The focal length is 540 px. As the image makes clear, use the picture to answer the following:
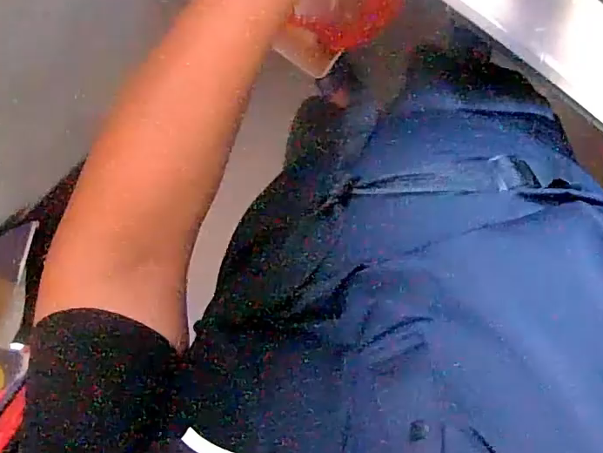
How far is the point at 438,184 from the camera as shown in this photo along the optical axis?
11.93 inches

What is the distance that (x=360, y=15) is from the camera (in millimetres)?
632

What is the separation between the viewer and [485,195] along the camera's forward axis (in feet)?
0.95

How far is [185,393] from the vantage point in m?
0.24

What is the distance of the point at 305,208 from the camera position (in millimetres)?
323
